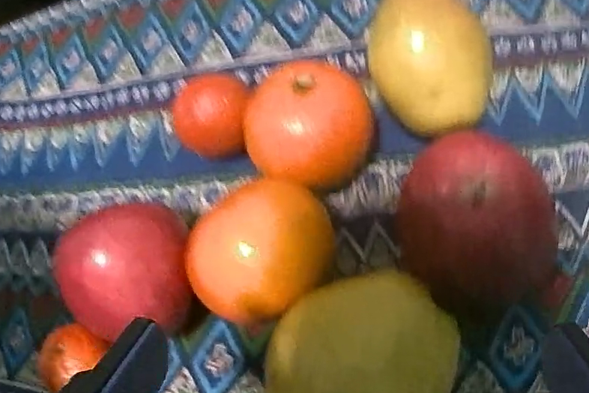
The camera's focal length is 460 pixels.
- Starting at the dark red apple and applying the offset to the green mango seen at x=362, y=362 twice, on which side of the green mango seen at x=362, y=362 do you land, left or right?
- left
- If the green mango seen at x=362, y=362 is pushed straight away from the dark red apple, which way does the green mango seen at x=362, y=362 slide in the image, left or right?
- left
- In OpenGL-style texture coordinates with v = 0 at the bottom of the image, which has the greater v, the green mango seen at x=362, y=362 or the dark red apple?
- the dark red apple
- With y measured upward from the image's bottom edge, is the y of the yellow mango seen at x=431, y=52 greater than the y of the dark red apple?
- yes
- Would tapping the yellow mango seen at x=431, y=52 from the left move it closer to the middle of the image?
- no
